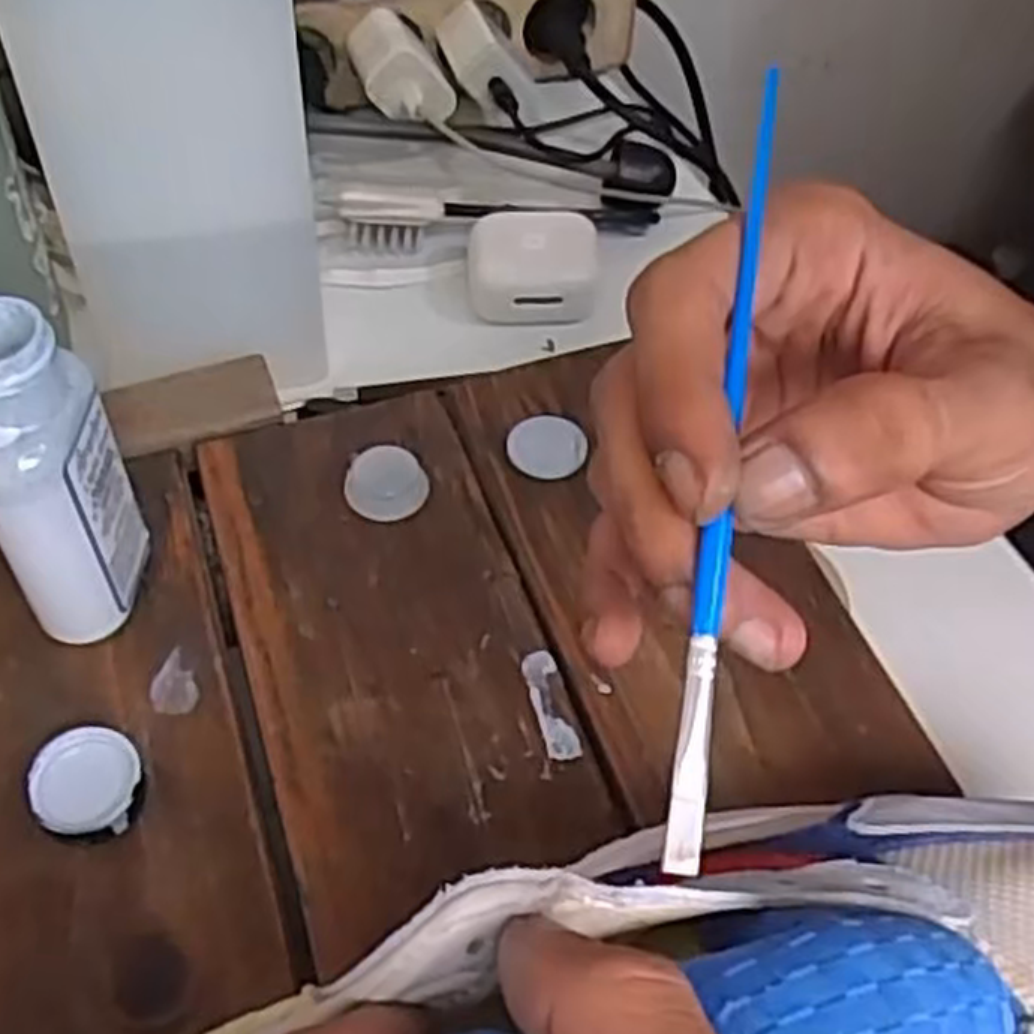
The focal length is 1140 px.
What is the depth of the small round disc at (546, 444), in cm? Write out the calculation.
Edge pixels: (504, 446), (588, 446)
Real size ≈ 2.9 cm
Size in the image = 588 − 504 = 84 px
Depth = focal length × real size ÷ size in the image = 1140 × 2.9 ÷ 84 = 39.4 cm
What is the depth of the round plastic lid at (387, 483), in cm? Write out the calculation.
Edge pixels: (343, 483), (430, 483)
Real size ≈ 2.9 cm
Size in the image = 430 − 343 = 87 px
Depth = focal length × real size ÷ size in the image = 1140 × 2.9 ÷ 87 = 38.0 cm
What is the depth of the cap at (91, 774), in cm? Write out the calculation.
Edge pixels: (26, 780), (142, 780)
Real size ≈ 3.2 cm
Size in the image = 142 − 26 = 116 px
Depth = focal length × real size ÷ size in the image = 1140 × 3.2 ÷ 116 = 31.4 cm
